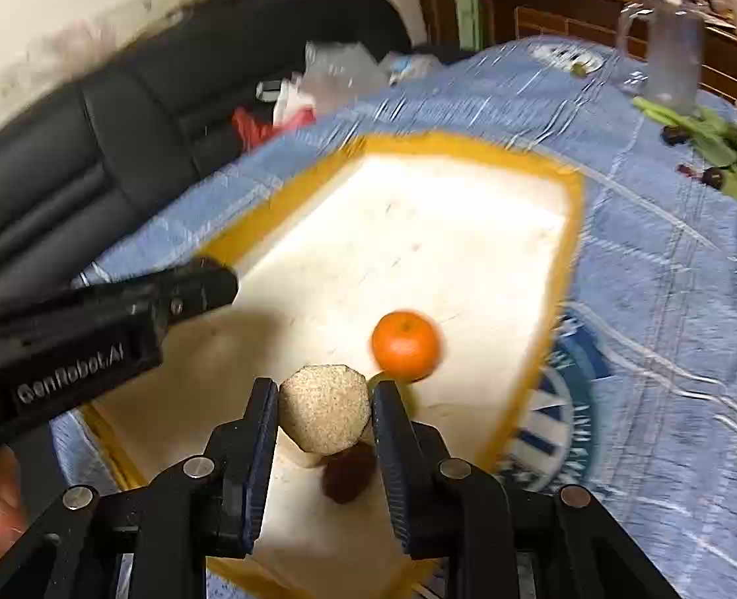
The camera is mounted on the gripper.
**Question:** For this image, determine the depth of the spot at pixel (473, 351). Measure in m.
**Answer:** 0.210

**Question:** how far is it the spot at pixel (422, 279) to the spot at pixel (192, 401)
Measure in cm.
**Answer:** 15.2

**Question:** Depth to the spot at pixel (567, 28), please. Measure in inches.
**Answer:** 35.0

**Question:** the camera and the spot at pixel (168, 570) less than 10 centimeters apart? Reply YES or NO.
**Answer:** YES.

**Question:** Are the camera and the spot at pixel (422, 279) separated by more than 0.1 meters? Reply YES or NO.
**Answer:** YES.

